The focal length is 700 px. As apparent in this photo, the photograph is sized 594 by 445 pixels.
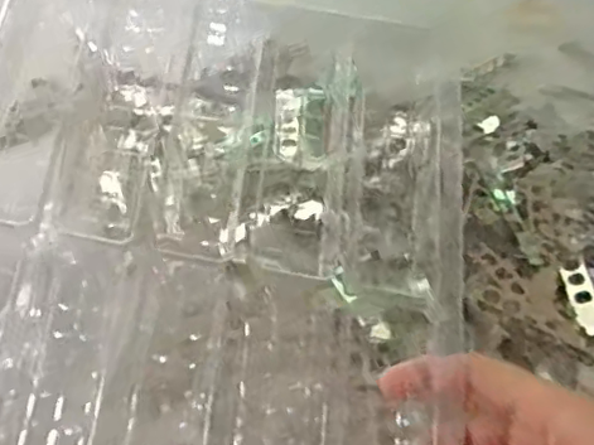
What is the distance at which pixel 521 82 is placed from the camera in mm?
833

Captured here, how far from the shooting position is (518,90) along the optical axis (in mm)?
829

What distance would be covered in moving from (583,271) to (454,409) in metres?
0.290

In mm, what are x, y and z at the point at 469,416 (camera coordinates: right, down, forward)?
(82, 93, 386)

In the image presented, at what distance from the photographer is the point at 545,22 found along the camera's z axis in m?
1.038

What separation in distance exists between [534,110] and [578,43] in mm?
276

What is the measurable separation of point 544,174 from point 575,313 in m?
0.152

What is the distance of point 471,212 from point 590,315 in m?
0.120

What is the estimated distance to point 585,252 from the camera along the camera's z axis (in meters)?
0.651

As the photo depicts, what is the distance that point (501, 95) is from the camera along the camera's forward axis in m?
0.821

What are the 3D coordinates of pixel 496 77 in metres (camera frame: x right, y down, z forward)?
(0.220, -0.167, 0.828)

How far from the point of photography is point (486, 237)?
652mm

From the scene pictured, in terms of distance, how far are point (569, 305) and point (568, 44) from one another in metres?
0.549

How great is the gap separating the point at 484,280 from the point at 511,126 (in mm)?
229

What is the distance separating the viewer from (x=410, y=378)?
39.5 centimetres

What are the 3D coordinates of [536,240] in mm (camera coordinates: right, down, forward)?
(198, 10, 649)

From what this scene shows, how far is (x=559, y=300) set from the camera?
61.6 centimetres

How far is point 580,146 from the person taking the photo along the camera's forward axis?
74.5 centimetres
